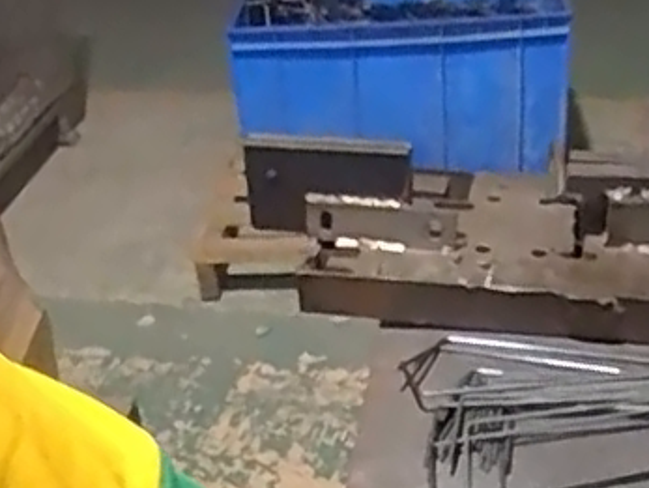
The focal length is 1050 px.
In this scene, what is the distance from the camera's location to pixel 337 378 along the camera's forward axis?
1922 mm

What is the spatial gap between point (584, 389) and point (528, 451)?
71mm

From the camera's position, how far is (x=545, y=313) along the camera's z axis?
2.318 feet

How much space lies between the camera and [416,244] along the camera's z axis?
0.760 m

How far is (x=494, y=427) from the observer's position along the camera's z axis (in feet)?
2.045

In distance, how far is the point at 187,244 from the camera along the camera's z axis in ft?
7.866

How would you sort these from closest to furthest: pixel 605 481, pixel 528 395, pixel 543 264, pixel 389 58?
pixel 605 481 < pixel 528 395 < pixel 543 264 < pixel 389 58

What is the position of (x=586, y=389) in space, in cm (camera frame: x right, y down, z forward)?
(16.4, 9.1, 65.3)

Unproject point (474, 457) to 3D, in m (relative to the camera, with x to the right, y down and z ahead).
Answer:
(0.087, 0.124, 0.607)

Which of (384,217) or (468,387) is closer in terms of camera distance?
(468,387)

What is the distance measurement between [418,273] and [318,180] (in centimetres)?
9.9

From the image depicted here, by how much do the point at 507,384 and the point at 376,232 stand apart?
0.162 metres

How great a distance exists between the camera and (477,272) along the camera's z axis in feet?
2.390

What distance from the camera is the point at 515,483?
0.589m

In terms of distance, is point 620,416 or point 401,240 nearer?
point 620,416

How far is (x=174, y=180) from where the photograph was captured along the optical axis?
105.92 inches

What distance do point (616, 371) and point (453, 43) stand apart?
158.8 cm

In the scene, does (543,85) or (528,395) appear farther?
(543,85)

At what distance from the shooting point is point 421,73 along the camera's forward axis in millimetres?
2222

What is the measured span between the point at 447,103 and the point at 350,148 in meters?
1.515

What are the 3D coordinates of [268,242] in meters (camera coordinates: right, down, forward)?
(-0.119, -0.004, 2.248)

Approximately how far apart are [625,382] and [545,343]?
2.69 inches

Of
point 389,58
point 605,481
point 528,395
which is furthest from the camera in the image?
point 389,58
